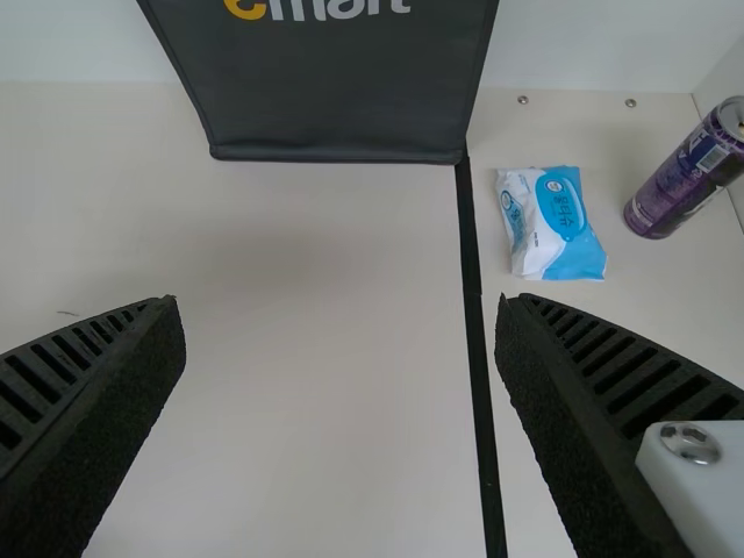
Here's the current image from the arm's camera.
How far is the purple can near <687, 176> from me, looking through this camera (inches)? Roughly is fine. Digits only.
16

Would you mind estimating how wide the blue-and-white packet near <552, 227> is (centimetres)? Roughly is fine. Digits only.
8

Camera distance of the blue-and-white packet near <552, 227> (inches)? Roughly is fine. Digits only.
17

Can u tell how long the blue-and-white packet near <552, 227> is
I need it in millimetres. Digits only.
118

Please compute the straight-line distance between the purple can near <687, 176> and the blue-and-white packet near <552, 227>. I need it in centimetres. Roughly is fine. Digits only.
13

